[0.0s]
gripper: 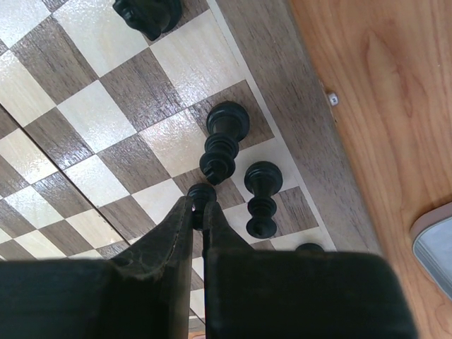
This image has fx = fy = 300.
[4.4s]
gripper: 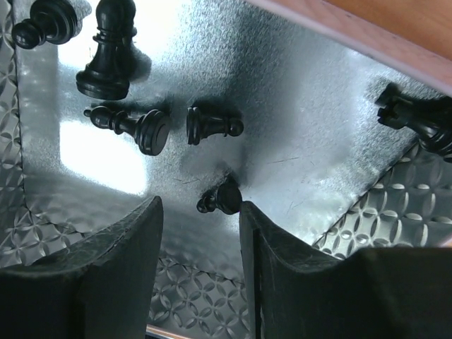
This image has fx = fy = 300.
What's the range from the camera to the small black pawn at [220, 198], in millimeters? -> 152 millimetres
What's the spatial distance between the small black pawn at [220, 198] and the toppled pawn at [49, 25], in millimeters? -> 101 millimetres
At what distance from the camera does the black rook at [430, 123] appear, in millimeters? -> 111 millimetres
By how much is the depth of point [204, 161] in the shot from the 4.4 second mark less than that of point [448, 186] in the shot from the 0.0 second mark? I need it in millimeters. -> 26 millimetres
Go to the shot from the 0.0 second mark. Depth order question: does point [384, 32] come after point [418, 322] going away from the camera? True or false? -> false
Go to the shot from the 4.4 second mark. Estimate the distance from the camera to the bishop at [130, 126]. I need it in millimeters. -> 127 millimetres
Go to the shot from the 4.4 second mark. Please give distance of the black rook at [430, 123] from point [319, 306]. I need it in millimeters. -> 94 millimetres
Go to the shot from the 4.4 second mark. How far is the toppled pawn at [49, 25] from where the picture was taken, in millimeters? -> 102 millimetres
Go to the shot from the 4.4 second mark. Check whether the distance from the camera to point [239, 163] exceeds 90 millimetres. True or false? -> true
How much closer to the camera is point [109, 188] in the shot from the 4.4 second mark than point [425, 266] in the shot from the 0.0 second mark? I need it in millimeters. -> 30 millimetres
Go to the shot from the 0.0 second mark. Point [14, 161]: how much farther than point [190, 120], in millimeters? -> 29 millimetres
